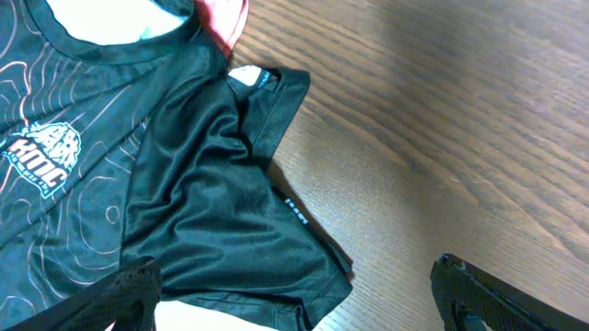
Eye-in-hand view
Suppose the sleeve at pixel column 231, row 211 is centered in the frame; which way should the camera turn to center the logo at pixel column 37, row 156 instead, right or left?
Left

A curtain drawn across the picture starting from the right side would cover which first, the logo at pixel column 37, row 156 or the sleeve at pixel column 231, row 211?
The sleeve

